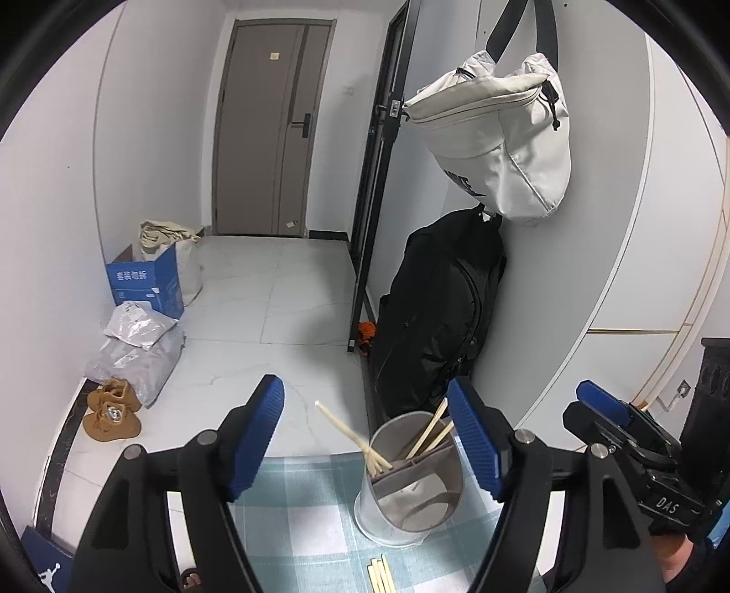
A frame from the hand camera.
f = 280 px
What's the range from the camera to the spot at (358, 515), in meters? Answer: 0.29 metres.
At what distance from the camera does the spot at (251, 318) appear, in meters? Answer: 1.32 metres.
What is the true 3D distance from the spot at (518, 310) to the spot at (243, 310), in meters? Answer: 1.29 metres.
